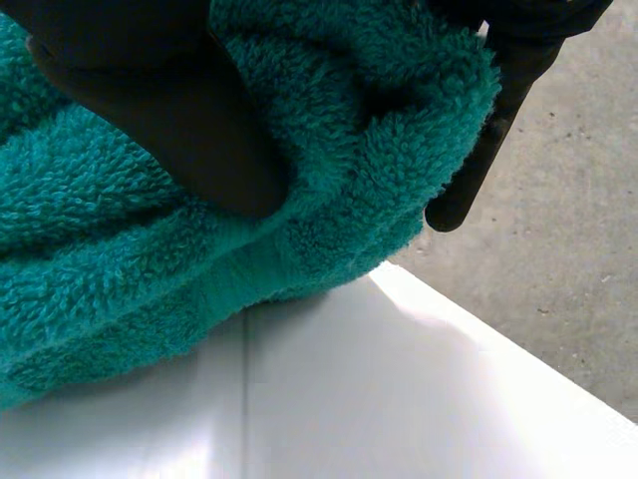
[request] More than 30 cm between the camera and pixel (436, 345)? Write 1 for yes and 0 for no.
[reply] 0
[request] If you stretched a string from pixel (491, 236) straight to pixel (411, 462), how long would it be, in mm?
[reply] It's about 492 mm.
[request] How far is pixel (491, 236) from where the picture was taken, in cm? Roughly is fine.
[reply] I'd estimate 54 cm.
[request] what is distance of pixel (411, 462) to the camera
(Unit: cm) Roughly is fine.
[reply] Close to 11 cm.
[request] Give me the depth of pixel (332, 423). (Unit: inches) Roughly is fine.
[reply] It's 5 in away.
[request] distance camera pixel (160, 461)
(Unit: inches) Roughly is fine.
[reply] I'd say 4 in.
